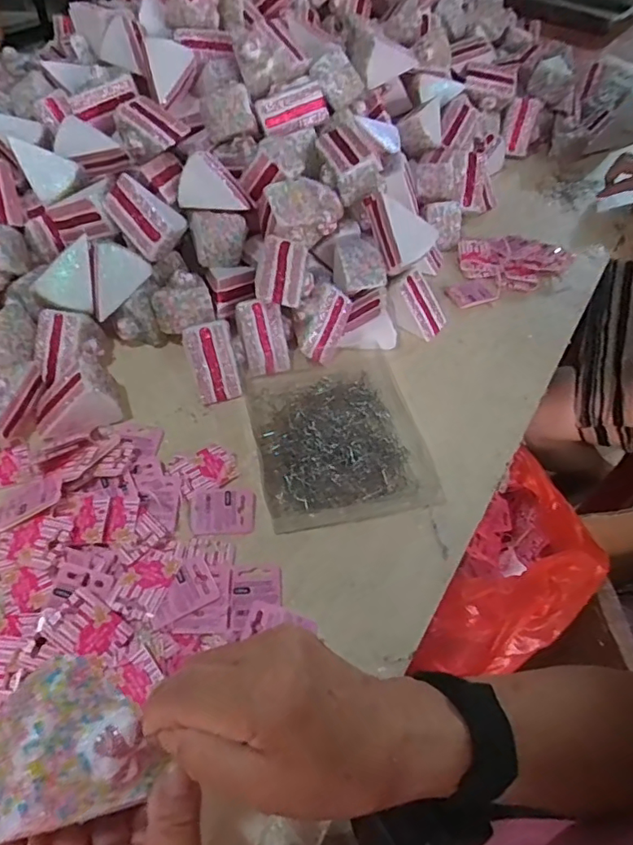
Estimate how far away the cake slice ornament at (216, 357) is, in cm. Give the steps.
Endpoints: (203, 323), (224, 401)
True span ≈ 9.5 cm
Apparent span = √((224 - 203)² + (401 - 323)²) = 81 px
Focal length ≈ 540 px
Depth = focal length · true span / apparent span = 540 · 9.5 / 81 = 63.3 cm
